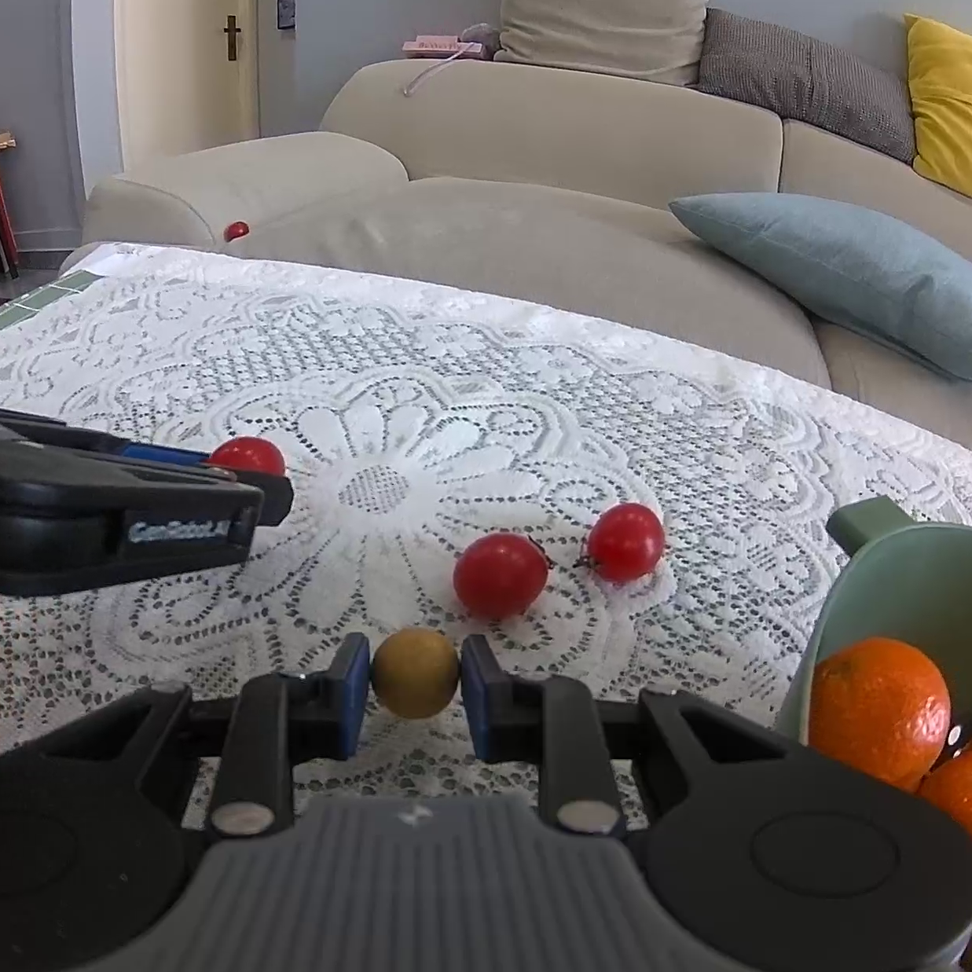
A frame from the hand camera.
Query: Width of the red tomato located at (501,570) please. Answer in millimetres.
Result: The real width of the red tomato located at (501,570) is roughly 33 mm.
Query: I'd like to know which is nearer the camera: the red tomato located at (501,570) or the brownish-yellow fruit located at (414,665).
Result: Comparing the red tomato located at (501,570) with the brownish-yellow fruit located at (414,665), the nearer to the camera is the brownish-yellow fruit.
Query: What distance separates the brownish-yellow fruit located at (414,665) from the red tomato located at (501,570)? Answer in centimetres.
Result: The vector from the brownish-yellow fruit located at (414,665) to the red tomato located at (501,570) has a length of 7.0 cm.
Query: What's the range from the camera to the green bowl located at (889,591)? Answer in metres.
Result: The green bowl located at (889,591) appears at a camera distance of 0.126 m.
